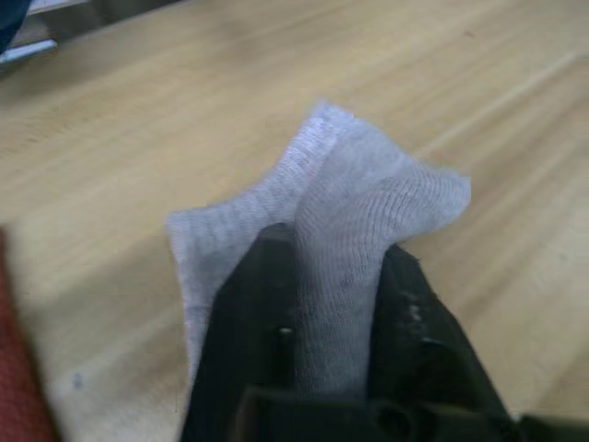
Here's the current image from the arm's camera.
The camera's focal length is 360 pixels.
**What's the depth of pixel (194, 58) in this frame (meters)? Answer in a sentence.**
The camera is separated from pixel (194, 58) by 0.156 m.

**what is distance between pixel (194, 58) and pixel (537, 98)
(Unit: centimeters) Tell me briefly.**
Straight-line distance, pixel (194, 58) to pixel (537, 98): 15.5 cm.

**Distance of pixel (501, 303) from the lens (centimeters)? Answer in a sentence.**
Seen from the camera, pixel (501, 303) lies at a depth of 11.9 cm.

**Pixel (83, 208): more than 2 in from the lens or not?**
Yes

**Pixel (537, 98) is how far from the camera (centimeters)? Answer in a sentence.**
Relative to the camera, pixel (537, 98) sits at a depth of 16.2 cm.

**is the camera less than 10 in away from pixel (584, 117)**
Yes

